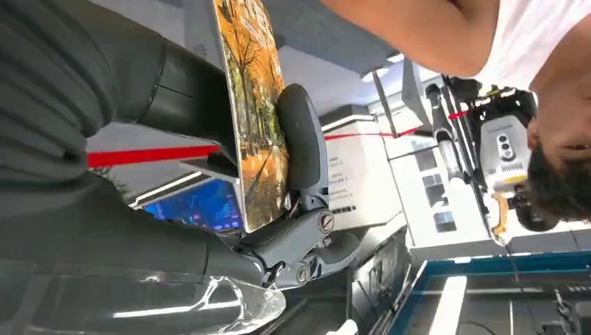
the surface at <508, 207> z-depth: 159.8 centimeters
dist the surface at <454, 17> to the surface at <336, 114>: 515.2 centimeters
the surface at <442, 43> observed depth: 54.1 centimeters
